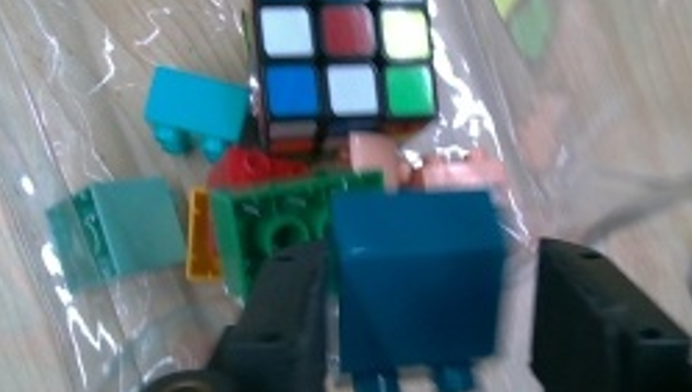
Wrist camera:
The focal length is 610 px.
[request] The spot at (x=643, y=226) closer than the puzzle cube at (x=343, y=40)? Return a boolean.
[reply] False
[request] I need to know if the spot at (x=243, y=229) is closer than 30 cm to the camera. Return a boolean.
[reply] True
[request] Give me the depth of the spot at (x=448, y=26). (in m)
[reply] Roughly 0.261 m.
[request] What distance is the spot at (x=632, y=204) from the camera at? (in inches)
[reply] Roughly 10.4 in.
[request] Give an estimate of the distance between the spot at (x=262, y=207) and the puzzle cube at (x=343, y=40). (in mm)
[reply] Roughly 57 mm.
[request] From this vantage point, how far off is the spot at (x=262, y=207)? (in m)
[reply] Roughly 0.188 m.
